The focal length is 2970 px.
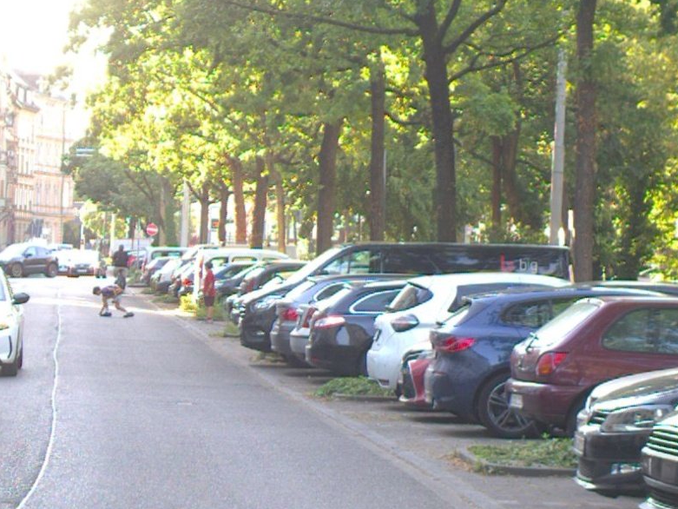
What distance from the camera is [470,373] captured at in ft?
93.7

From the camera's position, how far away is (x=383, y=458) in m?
25.4

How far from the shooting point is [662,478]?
16.7 meters

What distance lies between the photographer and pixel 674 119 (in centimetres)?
7920

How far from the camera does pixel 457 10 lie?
48.9 m

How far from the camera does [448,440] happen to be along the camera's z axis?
28000 millimetres
